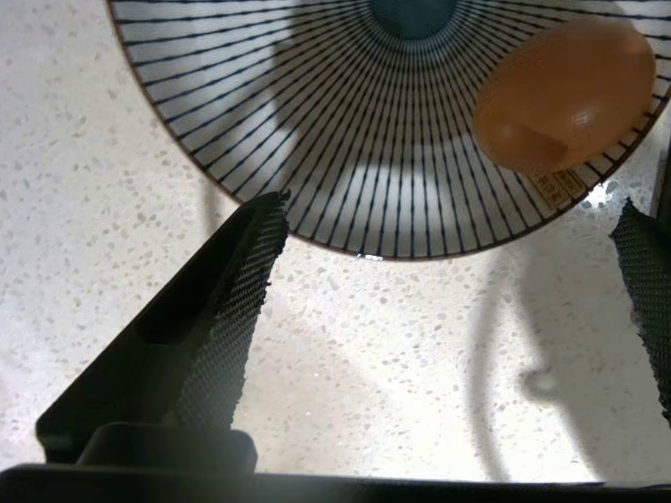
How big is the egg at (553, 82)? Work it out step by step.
Physical size: about 4.2 cm
Endpoints: (524, 43), (606, 150)
Size in pixels = sqrt((606 - 524)^2 + (150 - 43)^2) = 135 px
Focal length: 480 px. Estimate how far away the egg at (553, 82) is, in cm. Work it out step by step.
Depth = focal length * physical size / size in pixels = 480 * 4.2 / 135 = 14.9 cm
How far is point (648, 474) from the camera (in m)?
0.269
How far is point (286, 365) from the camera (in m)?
0.233
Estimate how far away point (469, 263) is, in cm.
21.0
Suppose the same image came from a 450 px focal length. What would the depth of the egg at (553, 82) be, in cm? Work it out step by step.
Depth = focal length * physical size / size in pixels = 450 * 4.2 / 135 = 14.0 cm
